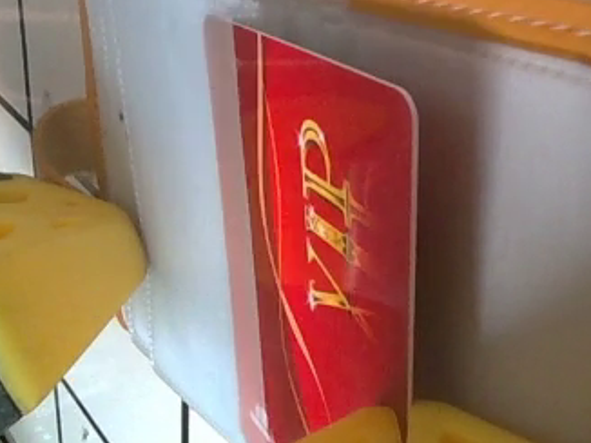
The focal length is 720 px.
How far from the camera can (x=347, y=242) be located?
9.9 cm

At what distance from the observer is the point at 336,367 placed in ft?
0.357

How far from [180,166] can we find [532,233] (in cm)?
8.0

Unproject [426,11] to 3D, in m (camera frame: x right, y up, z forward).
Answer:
(0.016, 0.026, 0.085)

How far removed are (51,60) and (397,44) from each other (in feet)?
0.500

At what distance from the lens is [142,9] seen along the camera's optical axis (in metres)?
0.138

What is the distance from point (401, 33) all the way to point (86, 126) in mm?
121

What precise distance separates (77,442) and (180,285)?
0.171m

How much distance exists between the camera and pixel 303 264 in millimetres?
110

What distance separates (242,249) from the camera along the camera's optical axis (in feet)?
0.418

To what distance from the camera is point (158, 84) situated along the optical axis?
0.459 ft

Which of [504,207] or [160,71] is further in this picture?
[160,71]

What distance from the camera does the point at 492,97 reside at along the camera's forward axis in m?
0.078

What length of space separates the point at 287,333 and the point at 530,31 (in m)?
0.066

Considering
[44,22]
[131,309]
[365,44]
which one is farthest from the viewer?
[44,22]

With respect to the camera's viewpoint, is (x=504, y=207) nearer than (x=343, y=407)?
Yes

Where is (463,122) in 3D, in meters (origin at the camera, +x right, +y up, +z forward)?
(0.020, 0.012, 0.082)

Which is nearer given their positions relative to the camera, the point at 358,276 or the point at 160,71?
the point at 358,276

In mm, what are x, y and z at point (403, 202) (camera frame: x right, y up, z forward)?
(13, 2, 86)

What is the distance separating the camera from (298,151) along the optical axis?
10.5cm

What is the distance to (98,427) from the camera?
0.268m

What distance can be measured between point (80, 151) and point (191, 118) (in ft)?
0.233

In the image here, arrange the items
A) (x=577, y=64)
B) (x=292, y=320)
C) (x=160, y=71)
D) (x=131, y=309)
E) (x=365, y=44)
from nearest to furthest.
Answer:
(x=577, y=64) → (x=365, y=44) → (x=292, y=320) → (x=160, y=71) → (x=131, y=309)
